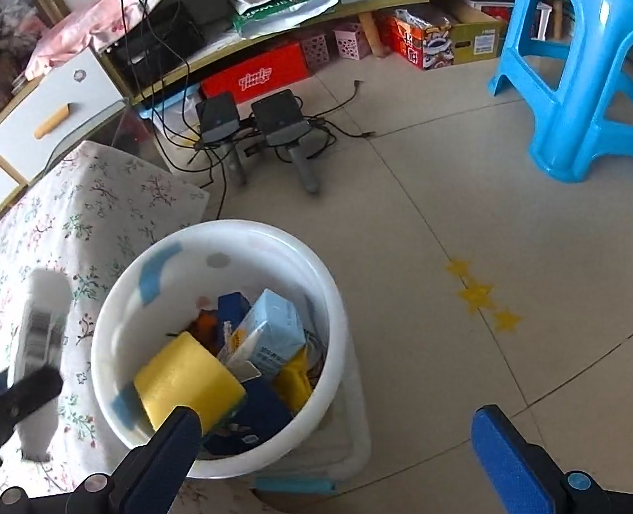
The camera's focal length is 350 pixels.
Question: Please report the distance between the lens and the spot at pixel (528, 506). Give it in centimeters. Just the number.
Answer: 5.5

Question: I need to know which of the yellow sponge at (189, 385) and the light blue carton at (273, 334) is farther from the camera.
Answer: light blue carton

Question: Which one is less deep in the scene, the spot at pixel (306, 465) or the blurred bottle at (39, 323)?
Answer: blurred bottle at (39, 323)

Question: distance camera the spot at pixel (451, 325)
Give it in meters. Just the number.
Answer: 0.488

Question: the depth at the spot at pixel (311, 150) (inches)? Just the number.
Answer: 28.9

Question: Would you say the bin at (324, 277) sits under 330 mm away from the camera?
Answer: yes

